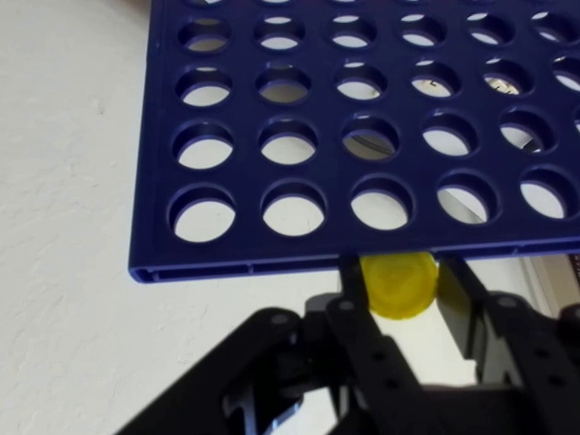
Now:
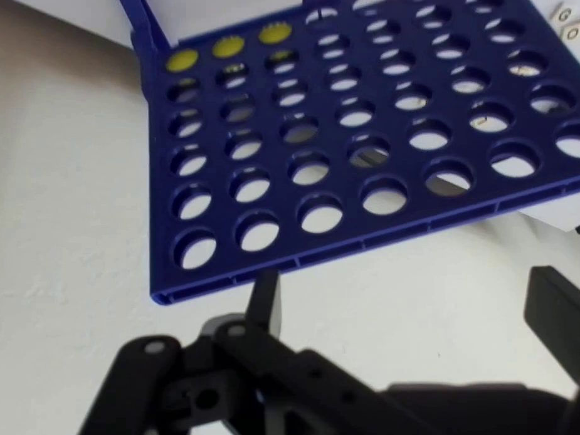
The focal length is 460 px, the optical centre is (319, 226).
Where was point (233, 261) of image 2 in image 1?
moved
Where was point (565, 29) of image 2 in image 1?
out of view
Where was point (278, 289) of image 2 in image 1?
moved
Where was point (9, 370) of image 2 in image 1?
out of view
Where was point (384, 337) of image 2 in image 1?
hidden
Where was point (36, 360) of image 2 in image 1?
out of view
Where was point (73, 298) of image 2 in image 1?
out of view
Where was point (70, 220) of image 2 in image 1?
out of view
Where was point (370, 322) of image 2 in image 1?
hidden
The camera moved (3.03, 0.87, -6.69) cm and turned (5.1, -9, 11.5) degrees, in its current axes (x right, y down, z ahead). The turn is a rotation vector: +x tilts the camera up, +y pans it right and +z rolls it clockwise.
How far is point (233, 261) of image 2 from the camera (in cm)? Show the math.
Same point in image 1: it moved, so can't triangulate
Depth by eye: about 19.1 cm
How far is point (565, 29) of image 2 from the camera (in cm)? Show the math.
Same point in image 1: out of view, so can't triangulate
Depth by eye: about 44.9 cm
